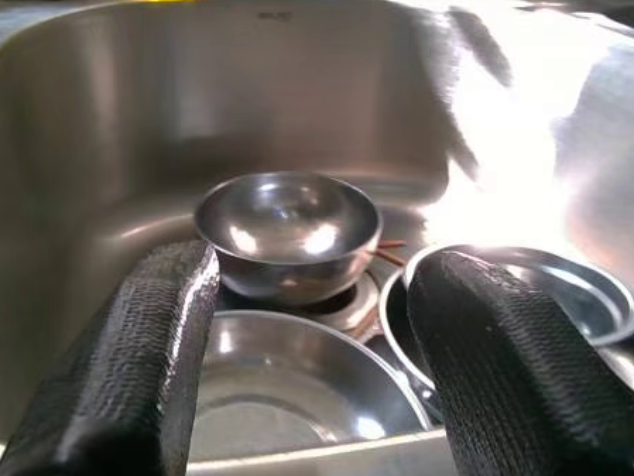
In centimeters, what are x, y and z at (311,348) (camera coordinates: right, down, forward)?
(-0.4, 6.4, 33.7)

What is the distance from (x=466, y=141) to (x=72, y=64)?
0.35 m

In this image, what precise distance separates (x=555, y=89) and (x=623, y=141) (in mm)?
74

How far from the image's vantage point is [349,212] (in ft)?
1.59

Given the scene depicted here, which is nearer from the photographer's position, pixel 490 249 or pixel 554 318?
pixel 554 318

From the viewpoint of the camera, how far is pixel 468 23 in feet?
1.66

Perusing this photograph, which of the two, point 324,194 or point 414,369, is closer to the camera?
point 414,369

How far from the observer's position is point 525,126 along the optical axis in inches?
19.82

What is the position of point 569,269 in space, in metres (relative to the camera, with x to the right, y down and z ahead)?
(0.181, 0.022, 0.425)

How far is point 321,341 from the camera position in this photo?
0.34 metres

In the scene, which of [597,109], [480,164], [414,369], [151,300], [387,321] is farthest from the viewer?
[480,164]

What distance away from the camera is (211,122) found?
50.9 cm

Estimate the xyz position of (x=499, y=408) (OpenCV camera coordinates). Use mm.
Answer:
(22, 21, 72)

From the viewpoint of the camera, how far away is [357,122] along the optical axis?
0.56 meters

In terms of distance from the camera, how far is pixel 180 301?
0.249ft

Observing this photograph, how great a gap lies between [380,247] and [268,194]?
11.2 centimetres

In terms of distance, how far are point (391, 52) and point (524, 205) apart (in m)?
0.18

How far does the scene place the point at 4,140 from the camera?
0.987 feet

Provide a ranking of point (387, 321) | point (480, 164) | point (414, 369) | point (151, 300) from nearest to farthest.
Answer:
point (151, 300) → point (414, 369) → point (387, 321) → point (480, 164)

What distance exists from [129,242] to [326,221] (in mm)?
164

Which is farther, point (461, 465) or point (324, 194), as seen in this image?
point (324, 194)

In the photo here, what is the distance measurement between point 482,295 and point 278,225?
1.320 ft

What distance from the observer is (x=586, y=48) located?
17.79 inches
